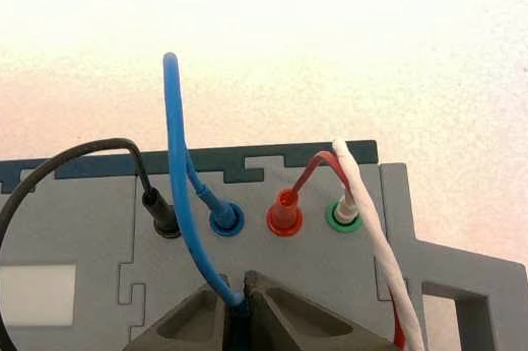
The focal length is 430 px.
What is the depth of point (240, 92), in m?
0.28
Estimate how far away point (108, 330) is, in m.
0.17
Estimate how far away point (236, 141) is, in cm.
27.5
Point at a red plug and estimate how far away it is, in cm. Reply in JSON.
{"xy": [285, 213], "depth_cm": 15.2}
